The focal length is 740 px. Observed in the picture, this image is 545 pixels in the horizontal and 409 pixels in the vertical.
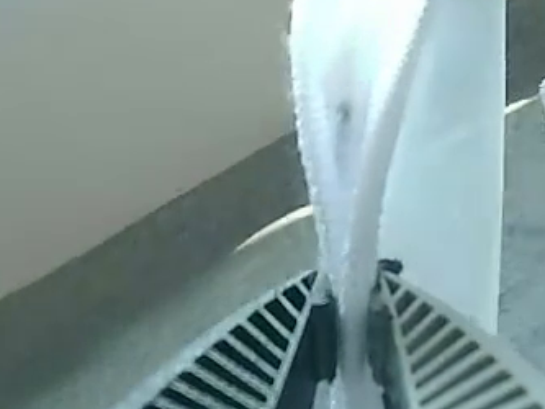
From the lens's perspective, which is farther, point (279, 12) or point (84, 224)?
point (84, 224)

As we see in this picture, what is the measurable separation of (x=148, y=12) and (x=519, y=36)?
9.78 inches

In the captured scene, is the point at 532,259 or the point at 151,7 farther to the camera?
the point at 151,7

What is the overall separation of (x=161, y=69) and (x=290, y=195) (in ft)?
0.40

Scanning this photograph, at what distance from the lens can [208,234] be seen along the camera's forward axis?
0.55 metres

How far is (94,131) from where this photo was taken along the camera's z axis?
52.5 centimetres

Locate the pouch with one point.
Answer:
(405, 84)

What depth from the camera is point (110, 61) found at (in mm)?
494

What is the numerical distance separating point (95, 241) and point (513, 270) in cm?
33.8

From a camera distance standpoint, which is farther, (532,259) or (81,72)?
(81,72)

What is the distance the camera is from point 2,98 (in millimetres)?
505

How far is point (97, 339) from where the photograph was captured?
1.767 feet

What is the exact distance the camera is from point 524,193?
1.270ft

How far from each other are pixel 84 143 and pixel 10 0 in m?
0.11

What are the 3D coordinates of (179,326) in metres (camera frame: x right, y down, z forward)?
(-0.059, 0.078, 0.492)

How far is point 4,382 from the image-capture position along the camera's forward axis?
572 mm

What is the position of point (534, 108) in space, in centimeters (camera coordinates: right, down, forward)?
(15.7, -5.7, 43.0)

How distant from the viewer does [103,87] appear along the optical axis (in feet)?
1.66
